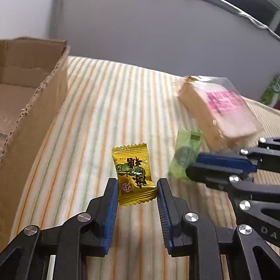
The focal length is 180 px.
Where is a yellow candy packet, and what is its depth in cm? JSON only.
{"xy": [132, 174], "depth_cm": 12.7}
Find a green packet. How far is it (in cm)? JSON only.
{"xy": [278, 86], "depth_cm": 71.7}
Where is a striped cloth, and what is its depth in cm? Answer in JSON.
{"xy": [112, 101], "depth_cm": 21.0}
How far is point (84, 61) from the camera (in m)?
0.250
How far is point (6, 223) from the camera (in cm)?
8.8
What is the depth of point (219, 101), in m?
0.203
